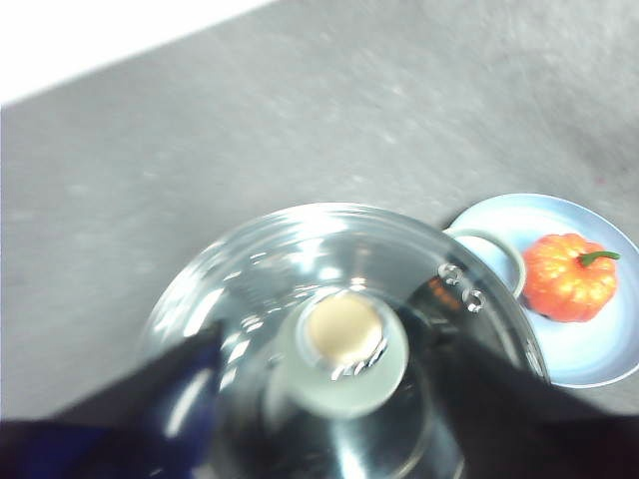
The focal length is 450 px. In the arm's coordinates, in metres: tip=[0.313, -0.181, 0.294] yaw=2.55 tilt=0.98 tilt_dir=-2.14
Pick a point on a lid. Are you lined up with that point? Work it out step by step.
Lid: pixel (335, 404)
Going straight down, the gripper lands at: (337, 454)
Error right in the image ≈ 0.001 m
Error up in the image ≈ 0.011 m
Image right, in the arm's axes = (cos(yaw), sin(yaw)) = (cos(2.55), sin(2.55)) = (-0.830, 0.558)
Image up, in the arm's axes = (-sin(yaw), cos(yaw)) = (-0.558, -0.830)
Move = error right × image right + error up × image up = 0.001 × (-0.830, 0.558) + 0.011 × (-0.558, -0.830) = (-0.007, -0.009) m
Target = tip + move = (0.313, -0.181) + (-0.007, -0.009) = (0.306, -0.190) m
Length of the move = √((-0.007)² + (-0.009)²) = 0.011 m
Lined up (within 0.02 m)? 0.011 < 0.02, so yes
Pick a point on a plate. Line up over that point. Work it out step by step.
Plate: pixel (593, 353)
Going straight down, the gripper lands at: (337, 454)
Error right in the image ≈ 0.230 m
Error up in the image ≈ 0.099 m
Image right, in the arm's axes = (cos(yaw), sin(yaw)) = (cos(2.55), sin(2.55)) = (-0.830, 0.558)
Image up, in the arm's axes = (-sin(yaw), cos(yaw)) = (-0.558, -0.830)
Move = error right × image right + error up × image up = 0.230 × (-0.830, 0.558) + 0.099 × (-0.558, -0.830) = (-0.246, 0.046) m
Target = tip + move = (0.313, -0.181) + (-0.246, 0.046) = (0.067, -0.135) m
Length of the move = √((-0.246)² + 0.046²) = 0.250 m
Lined up to begin with (within 0.02 m)? 0.250 ≥ 0.02, so no
